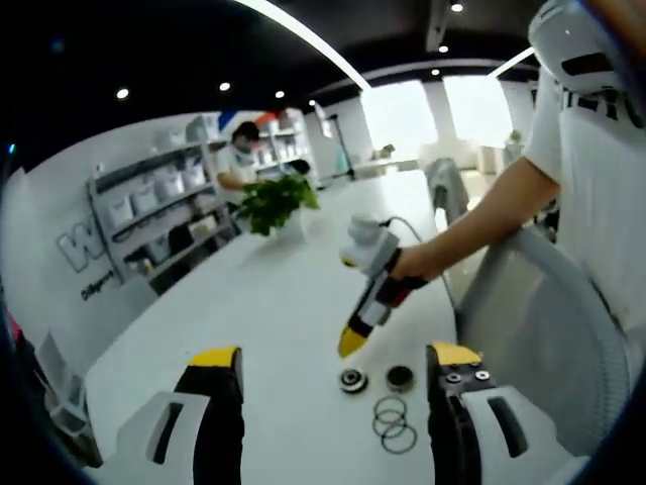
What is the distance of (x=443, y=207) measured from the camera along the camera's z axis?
886 mm

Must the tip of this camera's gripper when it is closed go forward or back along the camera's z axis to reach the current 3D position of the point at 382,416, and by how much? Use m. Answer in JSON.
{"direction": "forward", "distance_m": 0.102}

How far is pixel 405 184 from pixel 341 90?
4.521 meters

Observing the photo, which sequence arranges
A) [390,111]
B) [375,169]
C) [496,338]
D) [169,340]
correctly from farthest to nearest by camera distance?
[390,111] → [375,169] → [169,340] → [496,338]

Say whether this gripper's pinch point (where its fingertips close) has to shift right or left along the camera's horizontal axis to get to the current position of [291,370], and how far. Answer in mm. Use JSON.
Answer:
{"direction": "left", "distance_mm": 72}

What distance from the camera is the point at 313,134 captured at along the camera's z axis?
15.698ft

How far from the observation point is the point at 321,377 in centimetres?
30.7

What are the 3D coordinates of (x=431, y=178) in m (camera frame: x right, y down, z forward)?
(0.540, -0.375, 1.009)

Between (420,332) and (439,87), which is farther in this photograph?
(439,87)

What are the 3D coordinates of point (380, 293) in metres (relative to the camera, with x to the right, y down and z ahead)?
(0.064, 0.056, 0.264)

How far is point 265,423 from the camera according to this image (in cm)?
23.8

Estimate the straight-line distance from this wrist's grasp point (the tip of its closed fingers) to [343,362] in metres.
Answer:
0.249

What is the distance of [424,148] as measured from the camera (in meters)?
4.193

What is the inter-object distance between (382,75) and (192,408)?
5296 millimetres

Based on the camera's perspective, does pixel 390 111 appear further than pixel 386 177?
Yes

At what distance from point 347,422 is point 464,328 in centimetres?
24.7

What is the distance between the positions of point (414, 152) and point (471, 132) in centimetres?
153.7

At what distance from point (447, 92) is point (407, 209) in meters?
4.770

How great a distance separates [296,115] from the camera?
420.6cm

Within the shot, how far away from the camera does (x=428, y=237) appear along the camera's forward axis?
0.619 meters

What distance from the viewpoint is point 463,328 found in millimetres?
308

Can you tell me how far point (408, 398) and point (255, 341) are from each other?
33.3 cm

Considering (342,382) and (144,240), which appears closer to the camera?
(342,382)

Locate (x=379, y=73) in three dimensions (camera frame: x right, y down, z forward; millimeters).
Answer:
(1029, -3665, 3297)

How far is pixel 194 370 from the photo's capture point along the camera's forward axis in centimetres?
7.3

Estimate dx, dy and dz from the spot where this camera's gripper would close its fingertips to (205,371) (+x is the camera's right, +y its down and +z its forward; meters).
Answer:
(-0.061, -0.002, -0.041)

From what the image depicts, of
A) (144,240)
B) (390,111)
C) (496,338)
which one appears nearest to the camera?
(496,338)
